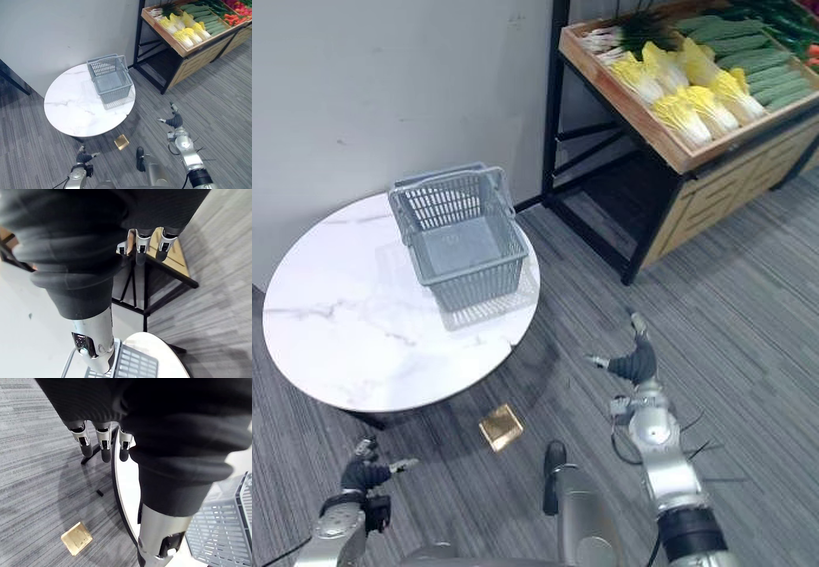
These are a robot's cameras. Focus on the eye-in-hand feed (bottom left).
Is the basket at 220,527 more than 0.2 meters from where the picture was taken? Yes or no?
yes

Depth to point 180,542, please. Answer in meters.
0.076 meters

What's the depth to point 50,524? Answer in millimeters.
507 millimeters

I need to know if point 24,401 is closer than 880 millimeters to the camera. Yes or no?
yes

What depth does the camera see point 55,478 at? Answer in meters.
0.553 meters

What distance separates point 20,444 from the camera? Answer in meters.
0.500 meters

